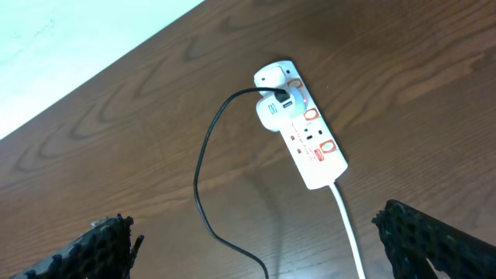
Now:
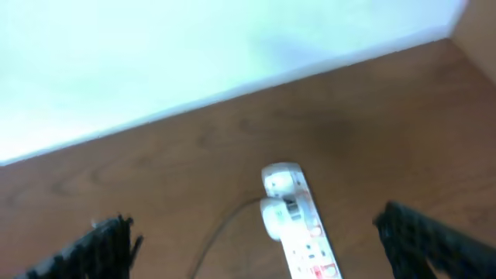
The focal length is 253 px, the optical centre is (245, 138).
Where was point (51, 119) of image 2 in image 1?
[37, 74]
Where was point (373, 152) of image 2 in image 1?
[365, 18]
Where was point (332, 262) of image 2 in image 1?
[329, 138]
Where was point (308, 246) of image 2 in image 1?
[306, 129]
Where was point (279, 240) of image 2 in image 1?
[278, 131]
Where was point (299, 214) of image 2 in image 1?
[290, 100]
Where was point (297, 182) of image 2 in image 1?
[287, 71]
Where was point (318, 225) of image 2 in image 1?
[313, 108]
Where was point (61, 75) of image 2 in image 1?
[17, 23]
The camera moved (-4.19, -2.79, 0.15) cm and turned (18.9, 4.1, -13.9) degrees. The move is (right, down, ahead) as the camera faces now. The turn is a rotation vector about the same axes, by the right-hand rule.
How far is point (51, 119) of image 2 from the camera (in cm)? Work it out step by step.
Match in image 1: (37, 74)
Lens distortion: small
Corrected for the turn = (37, 74) rotated by (-18.9, -4.1, 13.9) degrees = (31, 107)
Shift in x = 31 − 51 = -20 px
Pixels from centre = 31 − 245 = -214 px
Depth = (focal length × move right − pixels from centre × move ahead) / shift = (253 × (-4.19) − (-214) × 0.15) / (-20) = (-1060.07 − (-32.1)) / (-20) = -1027.97 / (-20) = 51.4 cm
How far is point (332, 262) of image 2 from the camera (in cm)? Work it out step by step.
Match in image 1: (329, 138)
Lens distortion: small
Corrected for the turn = (329, 138) rotated by (-18.9, -4.1, 13.9) degrees = (301, 243)
Shift in x = 301 − 332 = -31 px
Pixels from centre = 301 − 245 = 56 px
Depth = (focal length × move right − pixels from centre × move ahead) / shift = (253 × (-4.19) − 56 × 0.15) / (-31) = (-1060.07 − 8.4) / (-31) = -1068.47 / (-31) = 34.5 cm
